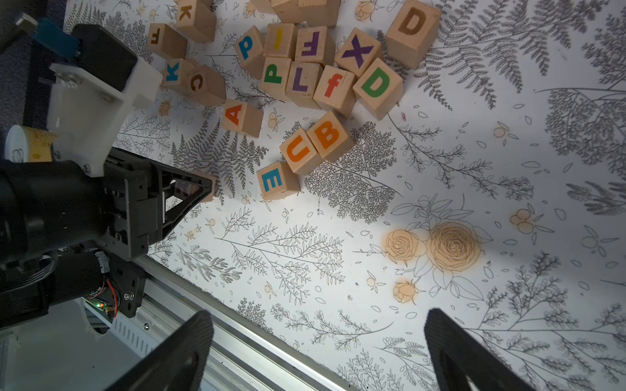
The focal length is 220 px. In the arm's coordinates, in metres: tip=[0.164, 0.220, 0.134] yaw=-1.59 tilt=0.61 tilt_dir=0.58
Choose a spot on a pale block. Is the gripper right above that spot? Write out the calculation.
Pale block: pixel (379, 91)
Where the gripper would land: (364, 257)
Error right in the picture: about 0.017 m
Error up in the picture: about 0.133 m
Picture right, in the arm's axes = (cos(yaw), sin(yaw)) = (cos(-1.59), sin(-1.59)) = (-0.019, -1.000)
Picture up, in the arm's axes = (-sin(yaw), cos(yaw)) = (1.000, -0.019)
Move = error right * picture right + error up * picture up = 0.017 * (-0.019, -1.000) + 0.133 * (1.000, -0.019) = (0.133, -0.020) m
New position = tip + move = (0.164, 0.220) + (0.133, -0.020) = (0.297, 0.200) m
Length of the move = sqrt(0.133^2 + (-0.020)^2) = 0.134 m
Lined up (within 0.02 m)? 0.134 >= 0.02, so no
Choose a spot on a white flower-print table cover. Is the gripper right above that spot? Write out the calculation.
White flower-print table cover: pixel (466, 215)
Where the gripper would land: (364, 257)
Error right in the picture: about 0.084 m
Error up in the picture: about 0.040 m
Picture right, in the arm's axes = (cos(yaw), sin(yaw)) = (cos(-1.59), sin(-1.59)) = (-0.019, -1.000)
Picture up, in the arm's axes = (-sin(yaw), cos(yaw)) = (1.000, -0.019)
Move = error right * picture right + error up * picture up = 0.084 * (-0.019, -1.000) + 0.040 * (1.000, -0.019) = (0.038, -0.085) m
New position = tip + move = (0.164, 0.220) + (0.038, -0.085) = (0.202, 0.135) m
Length of the move = sqrt(0.038^2 + (-0.085)^2) = 0.093 m
Lined up (within 0.02 m)? 0.093 >= 0.02, so no
